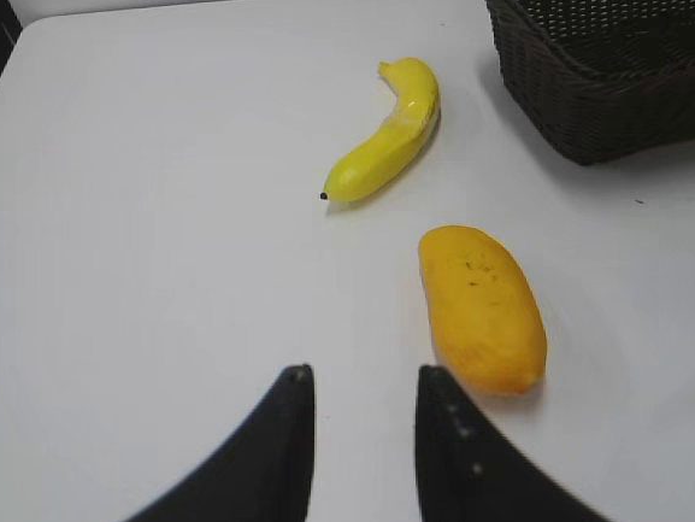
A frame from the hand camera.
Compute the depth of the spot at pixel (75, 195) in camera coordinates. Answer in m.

~0.440m

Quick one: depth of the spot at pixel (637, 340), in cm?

~35.4cm

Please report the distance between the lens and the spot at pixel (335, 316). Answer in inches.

~14.6in

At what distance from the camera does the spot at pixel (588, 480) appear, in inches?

~12.2in

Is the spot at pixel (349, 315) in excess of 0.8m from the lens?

No

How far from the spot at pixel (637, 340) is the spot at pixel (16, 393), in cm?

~36.3cm

